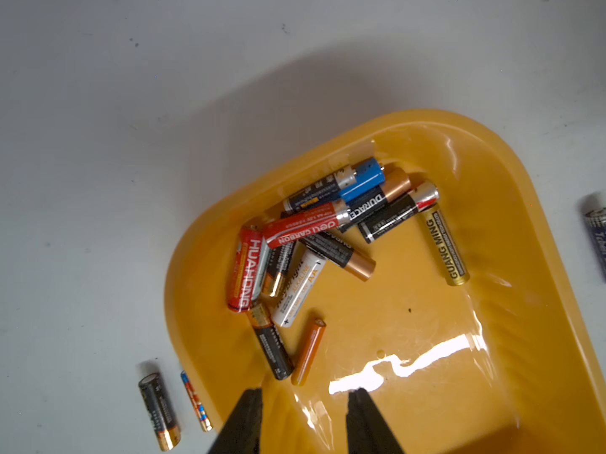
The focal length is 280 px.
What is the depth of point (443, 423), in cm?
19.2
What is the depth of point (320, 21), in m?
0.17
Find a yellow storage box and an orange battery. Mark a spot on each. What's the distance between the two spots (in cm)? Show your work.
Yellow storage box: at (474, 342), depth ≈ 18.2 cm
Orange battery: at (308, 352), depth ≈ 18.1 cm
Offset in the image plane ≈ 10.7 cm
Depth offset = 18.2 - 18.1 = 0.1 cm
Straight-line distance = √(offset in the image plane² + depth offset²) = √(10.7² + 0.1²) = 10.7 cm
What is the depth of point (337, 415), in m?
0.20
